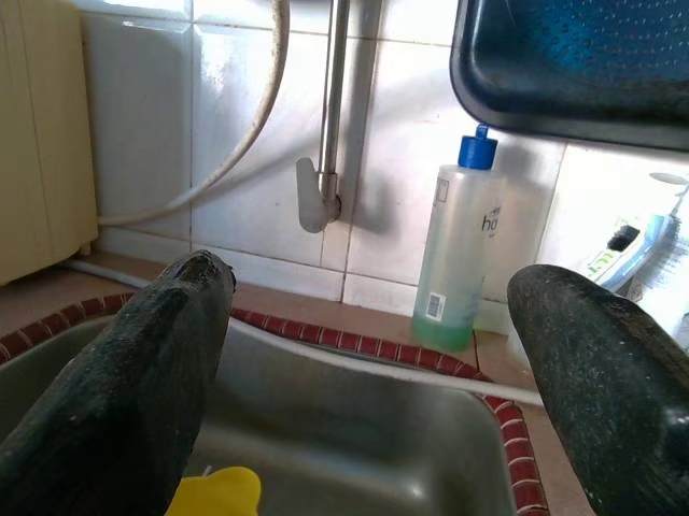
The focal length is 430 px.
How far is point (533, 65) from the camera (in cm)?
34.0
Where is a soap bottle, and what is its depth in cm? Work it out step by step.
Pixel: (465, 214)
Edges: (440, 351), (481, 123)
Apparent size = √((481 − 440)² + (351 − 123)²) = 232 px
Actual size ≈ 21.1 cm
Depth = focal length × actual size / apparent size = 430 × 21.1 / 232 = 39.1 cm
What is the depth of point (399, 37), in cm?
40.8
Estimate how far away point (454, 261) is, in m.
0.387
